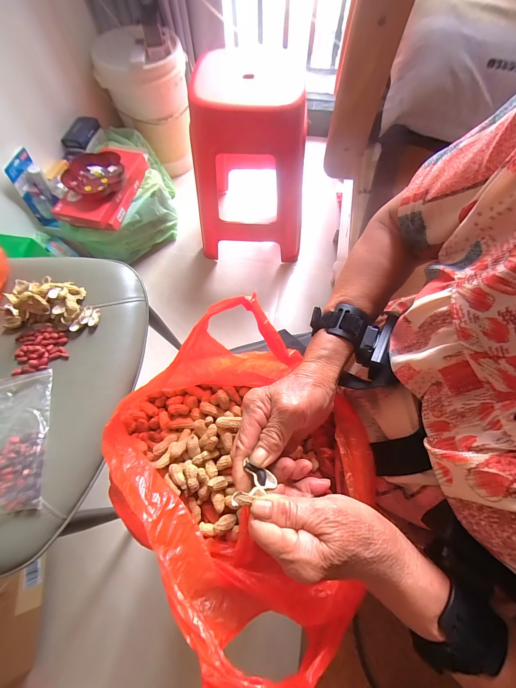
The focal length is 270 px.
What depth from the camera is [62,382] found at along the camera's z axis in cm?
40.5

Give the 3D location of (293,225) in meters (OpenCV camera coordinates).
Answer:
(0.116, -0.391, 0.899)

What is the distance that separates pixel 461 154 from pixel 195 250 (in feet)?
3.121

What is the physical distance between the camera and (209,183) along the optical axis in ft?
2.667

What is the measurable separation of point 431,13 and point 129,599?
4.945 ft

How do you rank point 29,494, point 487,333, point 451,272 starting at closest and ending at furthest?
point 487,333 → point 451,272 → point 29,494

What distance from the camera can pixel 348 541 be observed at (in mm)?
182

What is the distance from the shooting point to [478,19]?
557 millimetres

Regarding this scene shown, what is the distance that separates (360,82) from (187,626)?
90.6 cm

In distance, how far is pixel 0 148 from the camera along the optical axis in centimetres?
74.7

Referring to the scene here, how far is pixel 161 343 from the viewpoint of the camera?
0.857m

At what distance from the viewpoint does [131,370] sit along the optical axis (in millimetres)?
447

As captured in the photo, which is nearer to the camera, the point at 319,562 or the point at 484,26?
the point at 319,562

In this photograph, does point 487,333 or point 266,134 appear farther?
point 266,134

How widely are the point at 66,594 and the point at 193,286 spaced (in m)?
0.896

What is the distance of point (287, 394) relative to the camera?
237mm

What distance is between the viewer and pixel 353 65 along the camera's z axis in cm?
55.4

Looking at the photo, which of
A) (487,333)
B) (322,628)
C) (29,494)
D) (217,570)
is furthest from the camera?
(29,494)

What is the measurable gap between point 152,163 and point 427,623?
133.6 centimetres

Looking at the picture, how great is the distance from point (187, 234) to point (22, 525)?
36.96 inches

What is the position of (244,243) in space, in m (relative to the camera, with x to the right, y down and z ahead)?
(-0.046, -0.348, 0.944)

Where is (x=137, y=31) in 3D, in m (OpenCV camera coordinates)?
(-0.407, -1.060, 0.921)

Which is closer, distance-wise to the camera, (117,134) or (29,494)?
(29,494)
